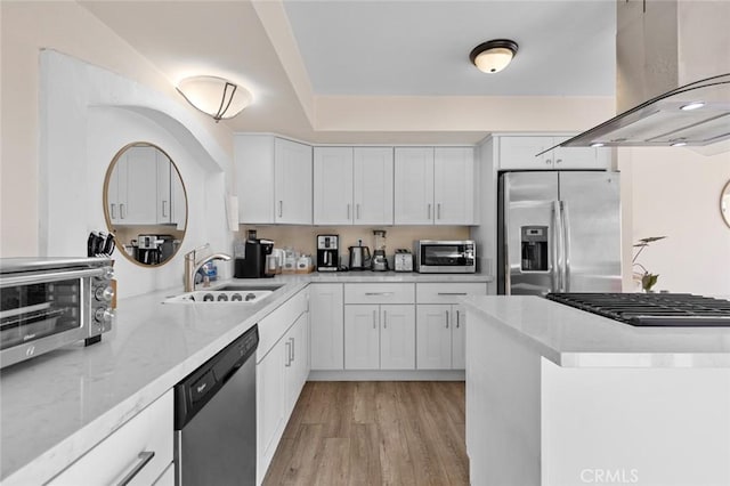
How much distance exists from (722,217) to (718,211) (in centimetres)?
8

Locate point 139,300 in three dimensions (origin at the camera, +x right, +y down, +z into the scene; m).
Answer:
(-1.13, 0.29, 1.87)

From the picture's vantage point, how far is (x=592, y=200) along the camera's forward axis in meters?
3.13

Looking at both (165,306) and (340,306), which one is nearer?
(165,306)

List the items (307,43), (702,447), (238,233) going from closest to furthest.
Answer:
(702,447)
(307,43)
(238,233)

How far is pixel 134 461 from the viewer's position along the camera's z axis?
2.49 ft

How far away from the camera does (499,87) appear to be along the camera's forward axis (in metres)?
3.05

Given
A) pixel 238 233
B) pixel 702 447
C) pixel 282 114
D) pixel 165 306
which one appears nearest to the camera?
pixel 702 447

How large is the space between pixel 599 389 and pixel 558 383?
4.8 inches

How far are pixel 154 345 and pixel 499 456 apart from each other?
1.29 m

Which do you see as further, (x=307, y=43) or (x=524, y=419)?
(x=307, y=43)

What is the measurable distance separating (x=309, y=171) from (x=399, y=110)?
40.1 inches

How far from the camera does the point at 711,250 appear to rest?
159 inches

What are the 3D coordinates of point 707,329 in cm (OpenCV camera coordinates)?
(101, 25, 110)

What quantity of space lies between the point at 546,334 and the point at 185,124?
2.25 metres

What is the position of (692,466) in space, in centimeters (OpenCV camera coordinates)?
(92, 63, 105)

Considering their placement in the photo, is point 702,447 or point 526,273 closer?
point 702,447

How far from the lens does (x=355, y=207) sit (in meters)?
3.59

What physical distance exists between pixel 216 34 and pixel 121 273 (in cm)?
126

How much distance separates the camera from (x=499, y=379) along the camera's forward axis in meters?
1.43

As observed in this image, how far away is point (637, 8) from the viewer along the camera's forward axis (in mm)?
1729

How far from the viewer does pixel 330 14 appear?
207 centimetres

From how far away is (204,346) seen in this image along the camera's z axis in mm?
1074
